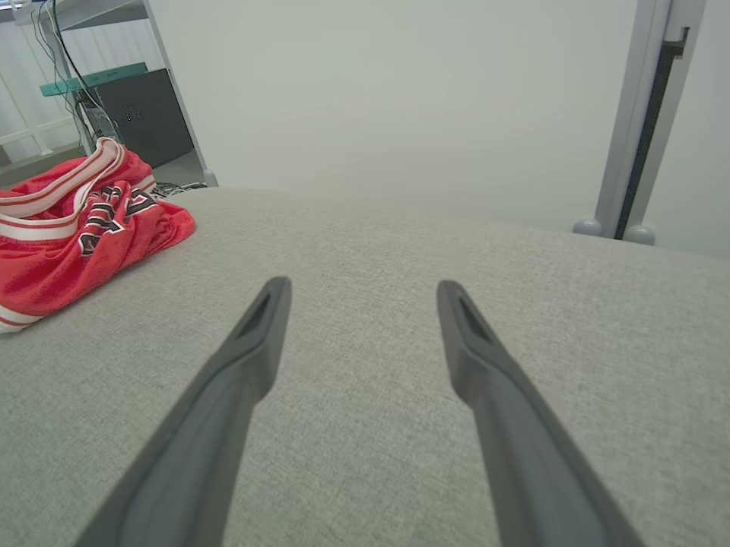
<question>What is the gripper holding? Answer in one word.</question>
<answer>Nothing</answer>
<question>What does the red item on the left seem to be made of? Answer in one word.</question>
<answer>Fabric</answer>
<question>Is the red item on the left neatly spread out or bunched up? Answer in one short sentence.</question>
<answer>It is bunched up.</answer>
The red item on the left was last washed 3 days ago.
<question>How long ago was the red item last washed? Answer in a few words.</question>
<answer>3 days ago</answer>
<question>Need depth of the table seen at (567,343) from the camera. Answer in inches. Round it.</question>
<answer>9 inches</answer>
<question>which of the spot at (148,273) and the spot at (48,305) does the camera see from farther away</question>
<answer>the spot at (148,273)</answer>
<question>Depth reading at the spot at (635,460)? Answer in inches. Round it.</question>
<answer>6 inches</answer>
